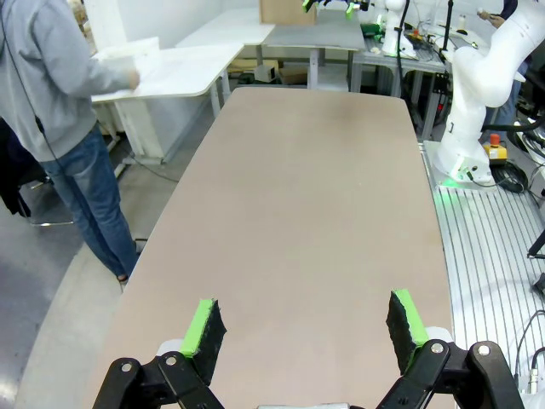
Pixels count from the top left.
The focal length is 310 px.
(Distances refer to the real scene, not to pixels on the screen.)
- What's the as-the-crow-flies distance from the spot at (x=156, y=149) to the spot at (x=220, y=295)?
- About 196.3 centimeters.
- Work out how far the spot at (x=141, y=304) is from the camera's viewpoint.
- About 51.2 centimeters.
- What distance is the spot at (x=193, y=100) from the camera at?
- About 252.3 centimeters.
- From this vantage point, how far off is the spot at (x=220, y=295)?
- About 52.2 centimeters.
